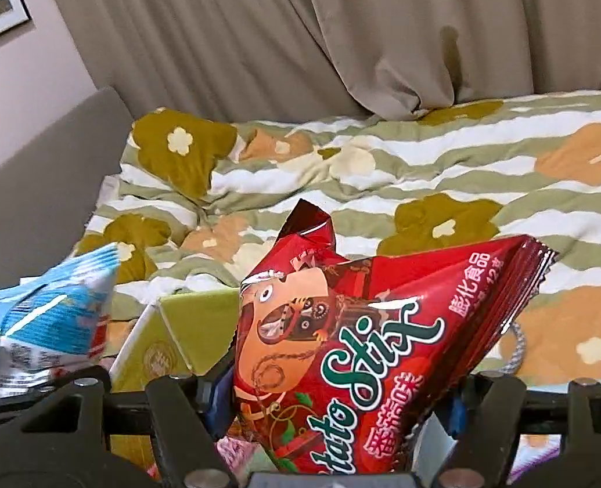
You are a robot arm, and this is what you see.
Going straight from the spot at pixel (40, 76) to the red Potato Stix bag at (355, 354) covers 62.9 in.
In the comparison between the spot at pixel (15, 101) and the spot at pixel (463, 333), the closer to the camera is the spot at pixel (463, 333).
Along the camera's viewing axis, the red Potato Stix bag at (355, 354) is 4.1 in out.
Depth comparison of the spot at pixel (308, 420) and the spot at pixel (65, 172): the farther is the spot at pixel (65, 172).
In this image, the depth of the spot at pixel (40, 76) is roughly 48.9 in.
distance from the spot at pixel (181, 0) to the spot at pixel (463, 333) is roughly 57.6 in
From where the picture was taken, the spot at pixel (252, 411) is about 4.3 in away.
